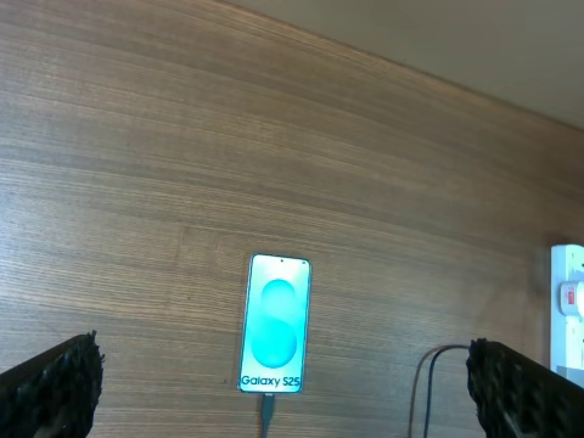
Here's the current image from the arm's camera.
Input: Along the gripper's pointing direction, how far is the fingertip plane from the phone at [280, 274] in mm? A rough figure will do. Leave out the unit.
Output: 299
Input: How far left or right of the fingertips is the phone in mm? A rough figure will do.
Output: 14 left
